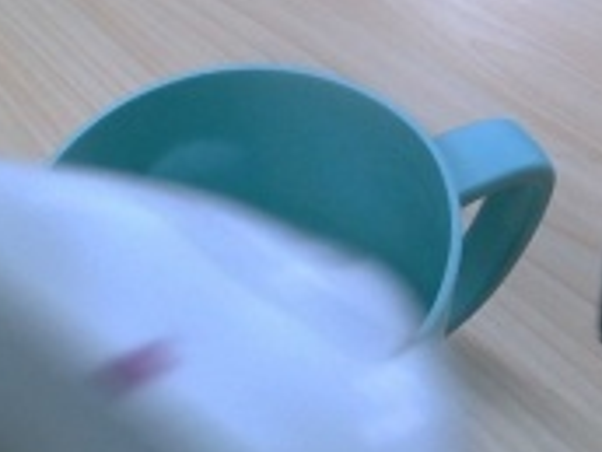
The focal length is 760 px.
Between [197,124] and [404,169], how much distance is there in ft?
0.164

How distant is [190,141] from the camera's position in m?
0.182

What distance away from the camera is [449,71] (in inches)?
11.83

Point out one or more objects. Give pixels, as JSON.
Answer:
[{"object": "blurred white sheet", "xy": [148, 383]}]

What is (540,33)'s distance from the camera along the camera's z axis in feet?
1.013

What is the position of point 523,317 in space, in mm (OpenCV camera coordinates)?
(70, 28, 241)

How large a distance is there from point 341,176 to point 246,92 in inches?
1.19

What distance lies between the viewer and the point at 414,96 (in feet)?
0.967

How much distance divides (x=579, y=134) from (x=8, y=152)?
0.715 ft

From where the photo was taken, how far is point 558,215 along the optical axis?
26.0 centimetres

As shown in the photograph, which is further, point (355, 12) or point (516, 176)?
point (355, 12)

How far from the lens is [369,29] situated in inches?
12.53

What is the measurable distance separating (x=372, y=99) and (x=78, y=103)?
182 millimetres

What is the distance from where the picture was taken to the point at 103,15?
1.108ft

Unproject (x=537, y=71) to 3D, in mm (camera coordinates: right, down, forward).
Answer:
(93, -61, 297)

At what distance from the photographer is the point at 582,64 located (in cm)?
29.7

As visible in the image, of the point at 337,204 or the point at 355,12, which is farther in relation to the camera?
the point at 355,12

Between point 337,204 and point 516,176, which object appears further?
point 337,204
